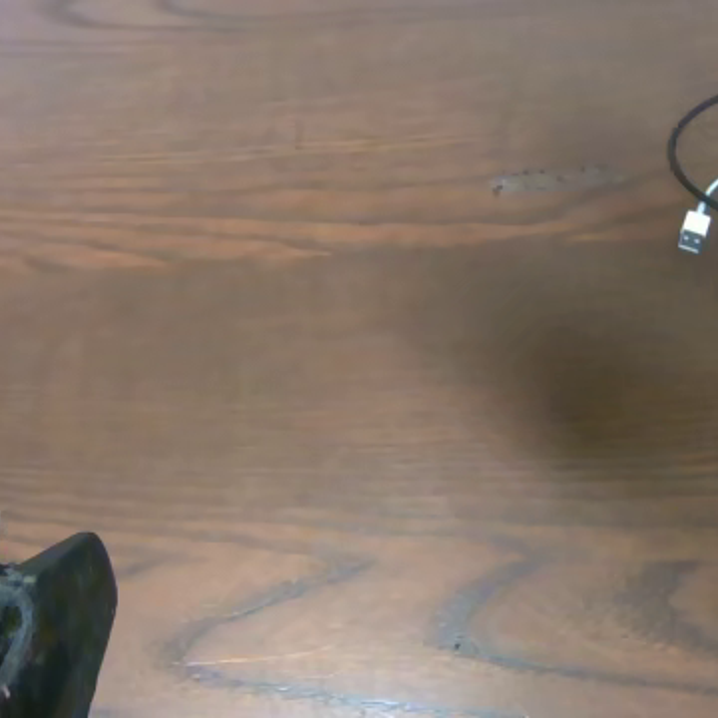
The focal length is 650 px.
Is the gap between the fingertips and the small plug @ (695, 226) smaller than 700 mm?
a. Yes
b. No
a
